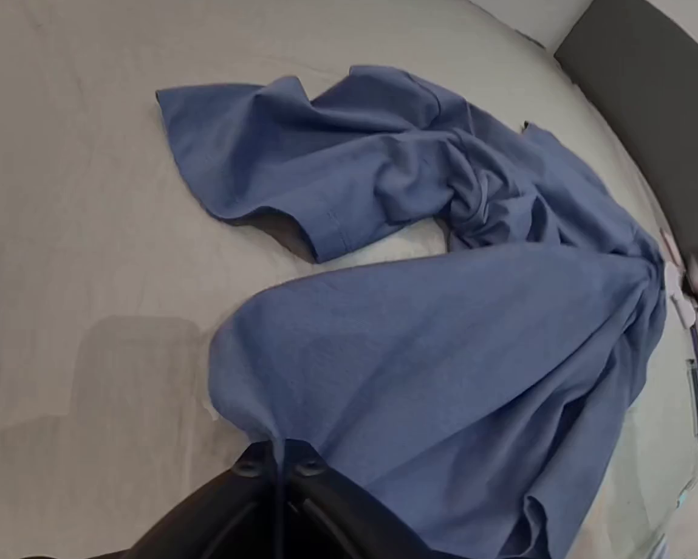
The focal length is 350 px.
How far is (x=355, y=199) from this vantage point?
205mm

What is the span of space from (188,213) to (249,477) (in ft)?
0.48

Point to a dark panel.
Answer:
(667, 126)

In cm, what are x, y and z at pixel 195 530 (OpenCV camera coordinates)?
(-2.9, 5.3, 5.4)

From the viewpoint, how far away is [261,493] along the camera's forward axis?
7.4 centimetres

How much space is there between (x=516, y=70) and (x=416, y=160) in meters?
0.52

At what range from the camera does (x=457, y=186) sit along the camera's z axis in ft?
0.77

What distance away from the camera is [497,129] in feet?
0.93

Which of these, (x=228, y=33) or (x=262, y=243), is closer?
(x=262, y=243)

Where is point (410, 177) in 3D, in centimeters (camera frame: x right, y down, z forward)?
(4.2, -6.6, 22.0)

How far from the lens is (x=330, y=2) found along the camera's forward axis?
1.196 feet

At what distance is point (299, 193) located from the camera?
19.0 centimetres

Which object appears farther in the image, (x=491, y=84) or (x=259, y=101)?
(x=491, y=84)

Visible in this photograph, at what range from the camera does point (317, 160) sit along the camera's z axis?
0.21 metres

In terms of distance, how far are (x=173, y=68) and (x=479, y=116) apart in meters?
0.26

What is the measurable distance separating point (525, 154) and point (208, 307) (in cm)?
29.0

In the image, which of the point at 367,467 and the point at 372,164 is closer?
the point at 367,467

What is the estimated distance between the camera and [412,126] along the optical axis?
0.835ft
